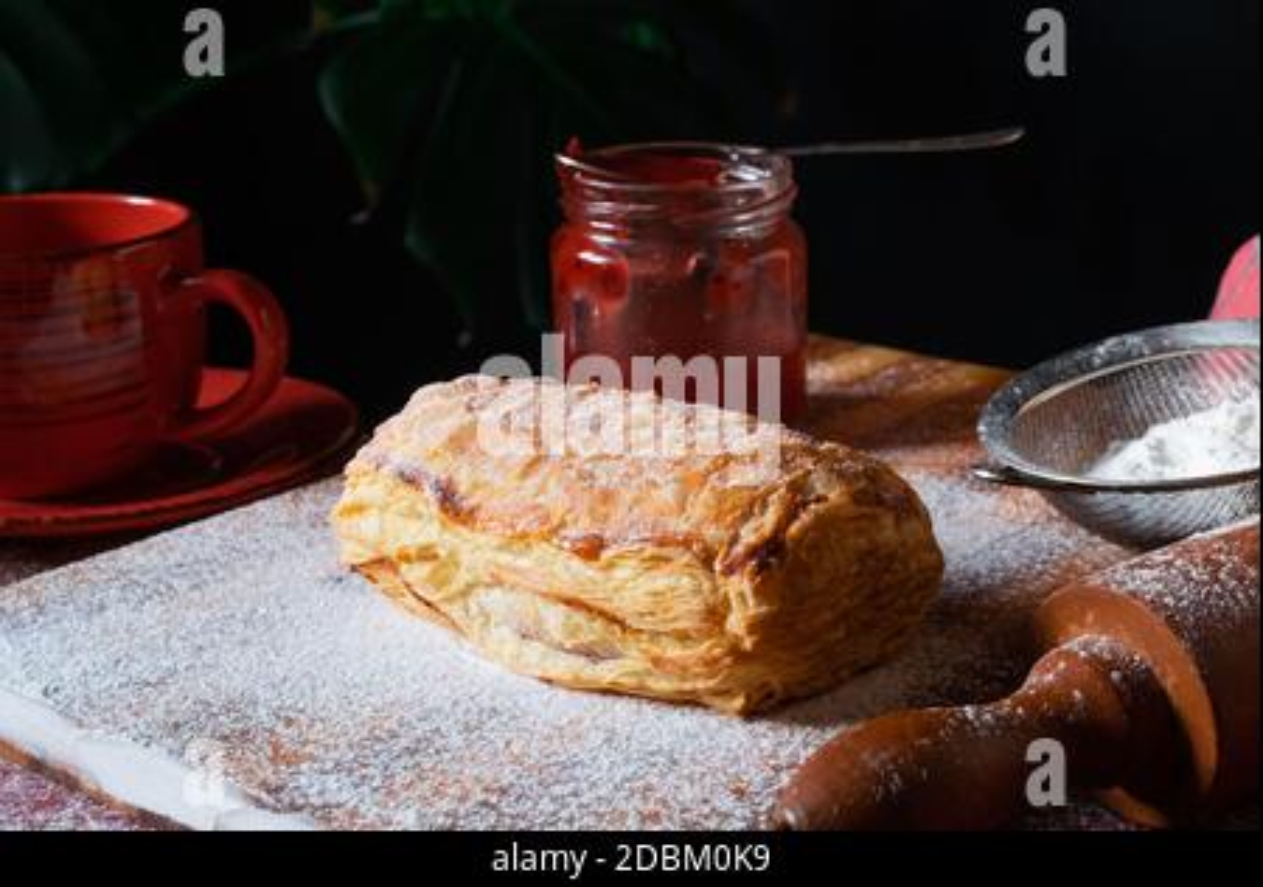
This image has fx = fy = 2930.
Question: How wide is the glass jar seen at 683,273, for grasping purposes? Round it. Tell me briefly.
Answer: 9 centimetres

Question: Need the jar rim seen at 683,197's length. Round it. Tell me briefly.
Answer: Around 7 centimetres long.

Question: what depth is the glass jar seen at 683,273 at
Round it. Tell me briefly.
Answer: I'd say 85 centimetres.

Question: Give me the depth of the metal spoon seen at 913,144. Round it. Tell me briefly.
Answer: Approximately 88 centimetres.

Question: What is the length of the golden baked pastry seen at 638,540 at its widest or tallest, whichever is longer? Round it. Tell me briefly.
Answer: My estimate is 15 centimetres.

